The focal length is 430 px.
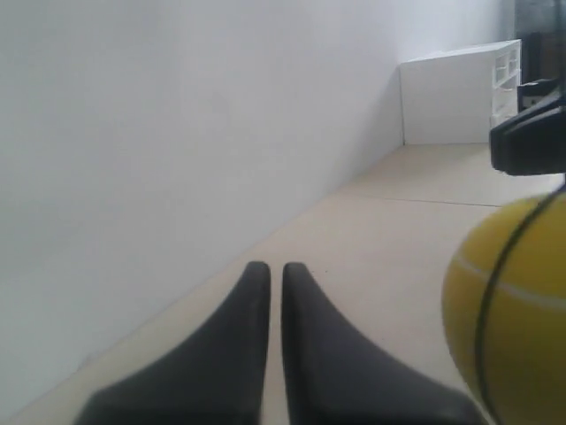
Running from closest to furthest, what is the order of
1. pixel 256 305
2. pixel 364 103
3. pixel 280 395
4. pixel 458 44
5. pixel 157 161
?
pixel 256 305, pixel 280 395, pixel 157 161, pixel 364 103, pixel 458 44

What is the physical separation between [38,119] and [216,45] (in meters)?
0.278

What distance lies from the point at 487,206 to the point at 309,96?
37.4 centimetres

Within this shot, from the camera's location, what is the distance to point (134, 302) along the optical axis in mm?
564

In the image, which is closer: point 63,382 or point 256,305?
point 256,305

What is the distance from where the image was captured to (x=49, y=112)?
0.460 metres

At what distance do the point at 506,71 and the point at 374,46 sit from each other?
401 mm

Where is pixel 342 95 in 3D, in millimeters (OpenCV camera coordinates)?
(132, -210, 937)

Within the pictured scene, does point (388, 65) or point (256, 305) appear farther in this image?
point (388, 65)

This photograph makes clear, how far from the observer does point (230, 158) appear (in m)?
0.683

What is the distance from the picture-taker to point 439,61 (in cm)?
112.6

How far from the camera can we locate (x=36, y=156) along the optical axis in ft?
1.488

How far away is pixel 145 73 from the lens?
545 millimetres

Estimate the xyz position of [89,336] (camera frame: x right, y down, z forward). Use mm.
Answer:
(-226, 169, 518)

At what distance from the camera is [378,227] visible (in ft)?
2.465

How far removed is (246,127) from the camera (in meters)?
0.705

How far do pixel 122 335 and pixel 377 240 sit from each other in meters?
0.400

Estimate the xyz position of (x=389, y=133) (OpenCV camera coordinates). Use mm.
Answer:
(281, -155, 1134)

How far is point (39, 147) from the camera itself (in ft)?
1.493

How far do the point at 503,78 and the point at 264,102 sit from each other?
754mm

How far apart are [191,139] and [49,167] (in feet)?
0.645

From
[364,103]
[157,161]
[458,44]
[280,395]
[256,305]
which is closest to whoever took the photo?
[256,305]
